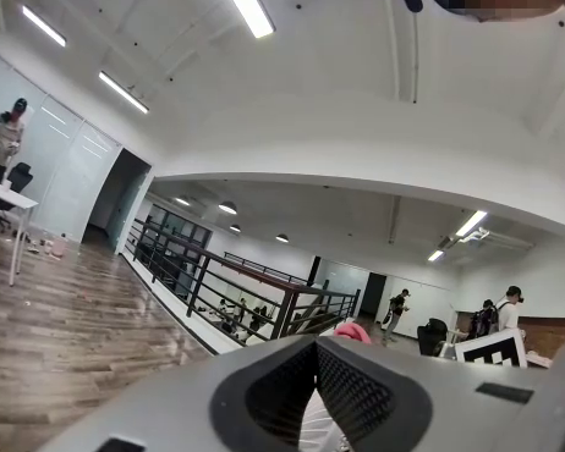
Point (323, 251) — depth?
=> I'd estimate 21.2 ft.
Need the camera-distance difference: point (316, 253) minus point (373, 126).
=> About 15.4 ft further away.
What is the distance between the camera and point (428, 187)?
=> It's about 4.2 ft away.
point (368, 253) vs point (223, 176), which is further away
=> Point (368, 253).
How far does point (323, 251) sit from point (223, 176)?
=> I'd say 15.3 ft.
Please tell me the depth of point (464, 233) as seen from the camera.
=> Approximately 8.4 ft.
